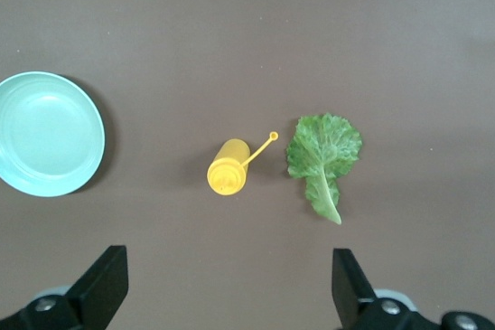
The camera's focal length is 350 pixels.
How distant is the yellow squeeze bottle at pixel (228, 168) from the gripper fingertips? Roughly is fine. Tell me briefly.
=> Close to 255 mm.
How distant is the green lettuce leaf at pixel (324, 146) from the gripper fingertips? Roughly is fine. Tell me briefly.
=> Close to 402 mm.
